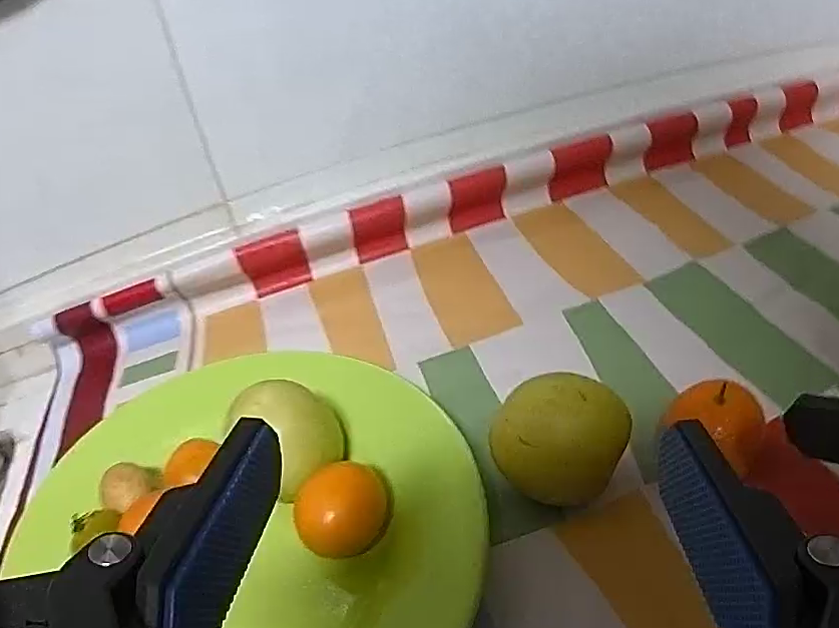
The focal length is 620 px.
> From this camera angle, which side of the green apple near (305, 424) should you avoid searching to find the yellow-green fruit near (561, 433): left or right?
Left
> Supposing the image were spun a quarter turn four times, would the yellow-green fruit near (561, 433) lie to the right or left of the orange near (344, 505)?
Right
